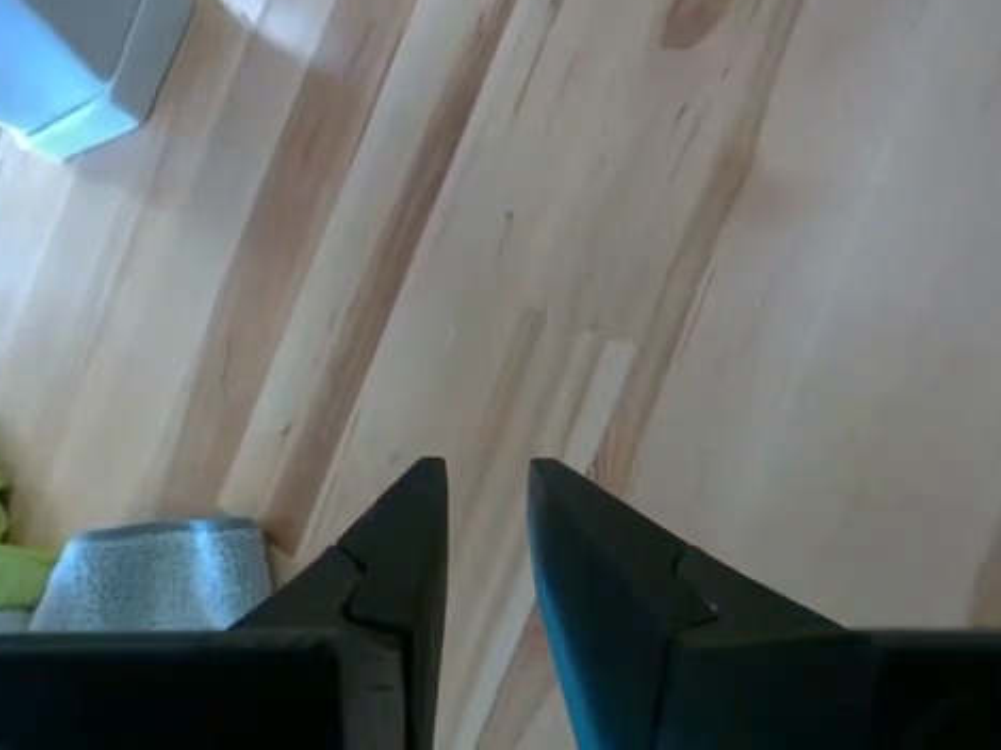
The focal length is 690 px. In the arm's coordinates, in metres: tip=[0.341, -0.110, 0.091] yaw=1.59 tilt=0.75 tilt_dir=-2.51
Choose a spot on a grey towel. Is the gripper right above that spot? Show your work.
Grey towel: pixel (152, 580)
Where the gripper would land: (638, 515)
Offset right in the picture ≈ -0.187 m
Offset up in the picture ≈ -0.021 m
Picture right, in the arm's axes = (cos(yaw), sin(yaw)) = (cos(1.59), sin(1.59)) = (-0.019, 1.000)
Picture up, in the arm's axes = (-sin(yaw), cos(yaw)) = (-1.000, -0.019)
Move = offset right * picture right + offset up * picture up = -0.187 * (-0.019, 1.000) + (-0.021) * (-1.000, -0.019) = (0.025, -0.187) m
Goal = tip + move = (0.341, -0.110) + (0.025, -0.187) = (0.366, -0.297) m
Length of the move = sqrt(0.025^2 + (-0.187)^2) = 0.189 m
Lined up (within 0.02 m)? 0.189 >= 0.02, so no
